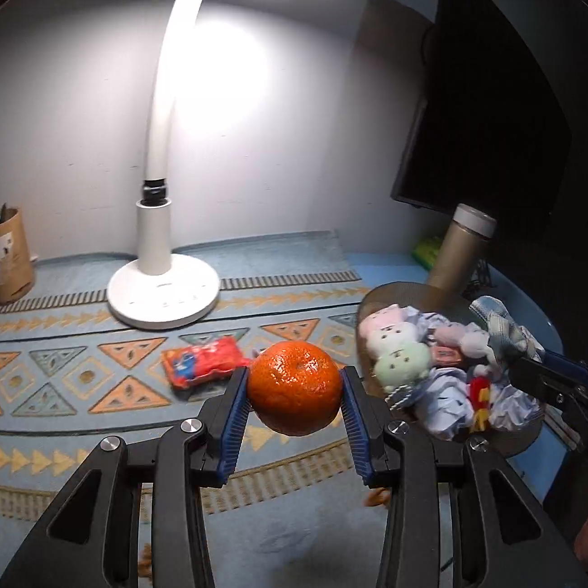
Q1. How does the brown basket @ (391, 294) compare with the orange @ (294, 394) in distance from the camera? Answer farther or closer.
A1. Farther.

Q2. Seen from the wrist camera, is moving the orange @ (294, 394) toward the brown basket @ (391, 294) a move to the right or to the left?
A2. Right.

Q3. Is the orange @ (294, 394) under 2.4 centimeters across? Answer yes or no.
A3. No.

